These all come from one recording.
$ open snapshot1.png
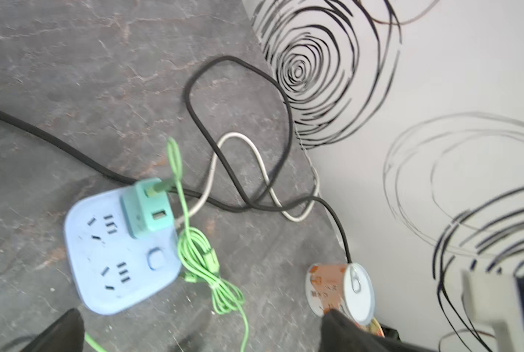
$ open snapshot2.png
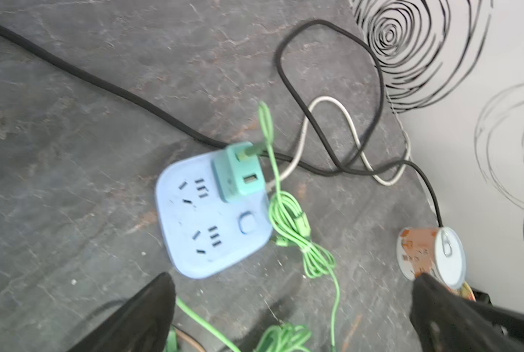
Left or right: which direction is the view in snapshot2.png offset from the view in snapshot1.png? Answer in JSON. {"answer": "left"}
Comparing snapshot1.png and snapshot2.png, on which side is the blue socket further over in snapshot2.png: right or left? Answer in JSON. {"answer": "right"}
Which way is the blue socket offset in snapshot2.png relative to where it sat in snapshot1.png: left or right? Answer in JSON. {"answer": "right"}
